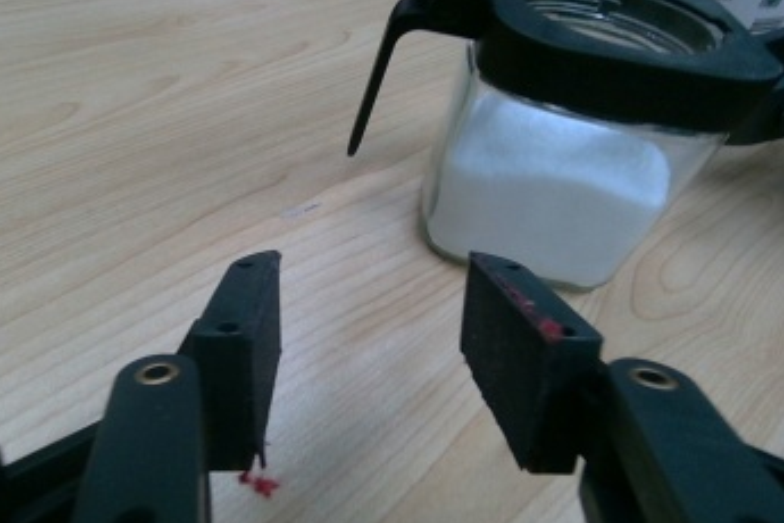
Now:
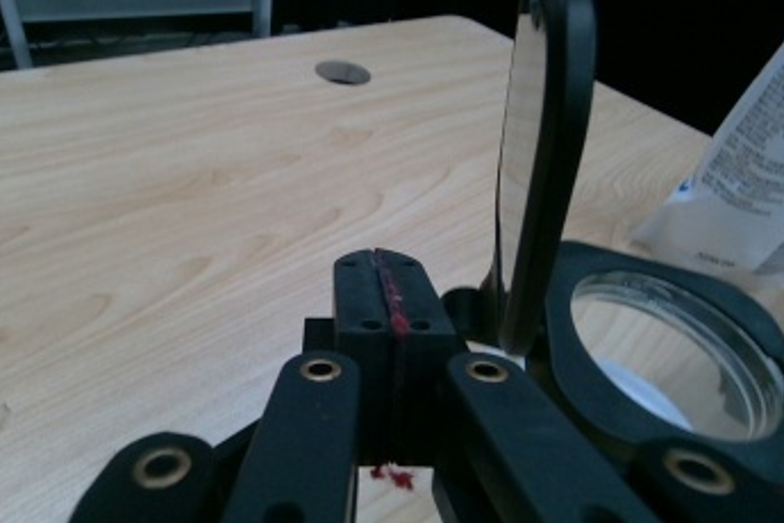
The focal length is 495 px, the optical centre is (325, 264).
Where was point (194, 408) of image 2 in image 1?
[165, 180]
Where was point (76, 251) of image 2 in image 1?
[42, 72]
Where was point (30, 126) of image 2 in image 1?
out of view
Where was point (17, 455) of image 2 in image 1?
out of view
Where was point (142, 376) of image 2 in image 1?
[113, 159]
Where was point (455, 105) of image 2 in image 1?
out of view
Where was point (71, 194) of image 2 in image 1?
[34, 32]
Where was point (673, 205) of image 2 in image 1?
hidden
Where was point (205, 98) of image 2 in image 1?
out of view
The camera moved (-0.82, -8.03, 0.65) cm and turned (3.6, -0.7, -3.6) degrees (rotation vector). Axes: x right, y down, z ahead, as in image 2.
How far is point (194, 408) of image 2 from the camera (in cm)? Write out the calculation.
Match in image 1: (165, 180)
Lens distortion: small
Without the rotation = (165, 180) rotated by (-3.6, 0.7, 3.6) degrees = (178, 202)
Parallax in y = 202 - 408 = -206 px
Pixels from centre = 202 - 264 = -62 px
Depth = (focal length * move down - pixels from centre * move ahead) / parallax = (495 * (-8.03) - (-62) * 0.65) / (-206) = (-3974.85 - (-40.3)) / (-206) = -3934.55 / (-206) = 19.1 cm
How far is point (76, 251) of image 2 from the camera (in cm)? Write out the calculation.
Match in image 1: (42, 72)
Lens distortion: small
Without the rotation = (42, 72) rotated by (-3.6, 0.7, 3.6) degrees = (68, 92)
Parallax in y = 92 - 251 = -159 px
Pixels from centre = 92 - 264 = -172 px
Depth = (focal length * move down - pixels from centre * move ahead) / parallax = (495 * (-8.03) - (-172) * 0.65) / (-159) = (-3974.85 - (-111.8)) / (-159) = -3863.05 / (-159) = 24.3 cm
